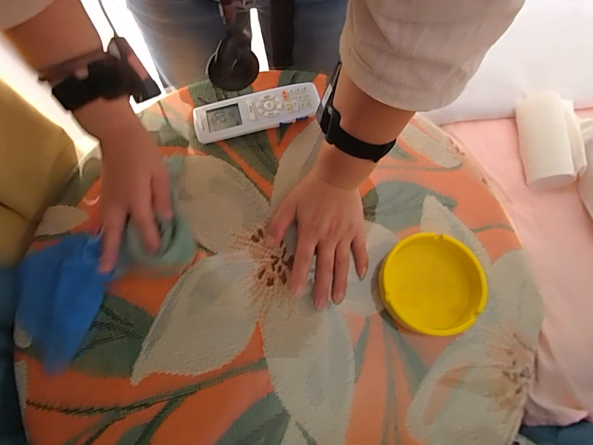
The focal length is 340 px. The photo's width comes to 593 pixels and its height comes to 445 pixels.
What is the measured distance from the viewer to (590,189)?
1.431ft

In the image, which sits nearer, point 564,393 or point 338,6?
point 564,393

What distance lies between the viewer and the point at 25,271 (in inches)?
14.66

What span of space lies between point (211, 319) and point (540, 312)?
36.3cm

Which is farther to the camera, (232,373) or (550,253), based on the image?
(550,253)

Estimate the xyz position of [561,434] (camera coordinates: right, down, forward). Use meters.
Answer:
(0.275, 0.220, 0.352)

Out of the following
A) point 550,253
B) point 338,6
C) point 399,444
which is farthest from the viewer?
point 338,6

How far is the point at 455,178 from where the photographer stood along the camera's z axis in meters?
0.427

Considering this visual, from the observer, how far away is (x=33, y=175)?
393mm

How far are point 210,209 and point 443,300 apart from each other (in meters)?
0.287

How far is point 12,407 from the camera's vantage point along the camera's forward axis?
1.116 feet

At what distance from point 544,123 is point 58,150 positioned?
64.5 centimetres

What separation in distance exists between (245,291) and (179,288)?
7.5 centimetres

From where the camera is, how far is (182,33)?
47.8 centimetres

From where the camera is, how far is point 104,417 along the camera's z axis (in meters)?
0.337

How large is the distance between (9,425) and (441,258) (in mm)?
466

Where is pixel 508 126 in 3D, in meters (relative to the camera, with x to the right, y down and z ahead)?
(0.312, -0.142, 0.499)

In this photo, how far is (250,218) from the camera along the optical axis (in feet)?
1.333

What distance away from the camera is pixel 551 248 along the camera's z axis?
1.420 ft

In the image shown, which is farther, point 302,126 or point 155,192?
point 302,126

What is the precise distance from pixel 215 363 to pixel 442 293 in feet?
0.835

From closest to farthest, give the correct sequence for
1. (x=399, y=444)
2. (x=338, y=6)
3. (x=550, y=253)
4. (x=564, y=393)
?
1. (x=399, y=444)
2. (x=564, y=393)
3. (x=550, y=253)
4. (x=338, y=6)

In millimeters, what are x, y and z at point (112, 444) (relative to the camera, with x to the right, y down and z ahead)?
(-178, 215, 328)
